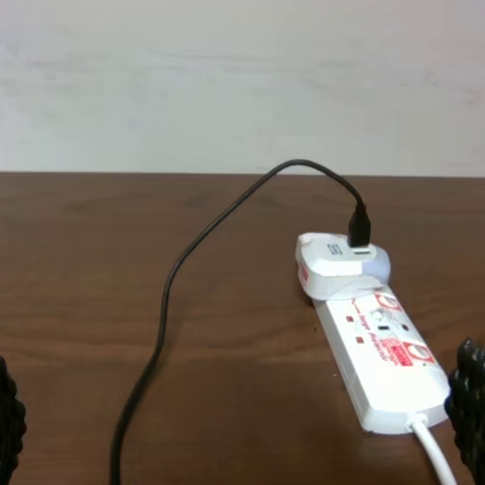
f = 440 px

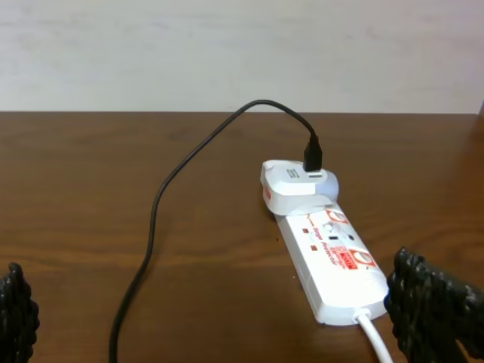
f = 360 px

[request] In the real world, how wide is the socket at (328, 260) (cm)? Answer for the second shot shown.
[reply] 6.4 centimetres
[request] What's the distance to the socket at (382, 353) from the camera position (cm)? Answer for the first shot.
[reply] 29.6 centimetres
